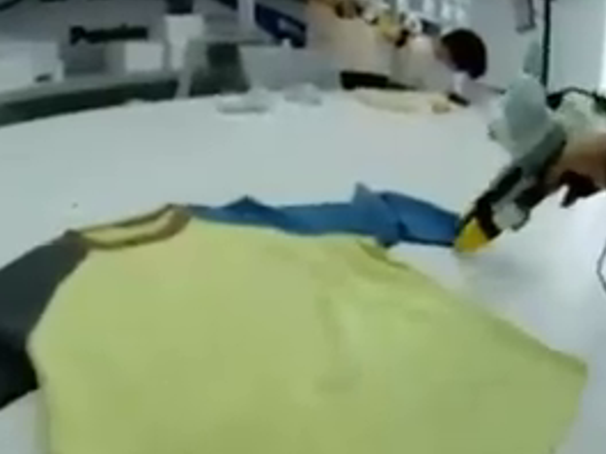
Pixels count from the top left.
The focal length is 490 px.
distance from camera to the garment at (x=299, y=386) ... 30cm
distance from camera to pixel (x=83, y=5) ... 247cm
distance from camera to pixel (x=288, y=10) ... 351cm
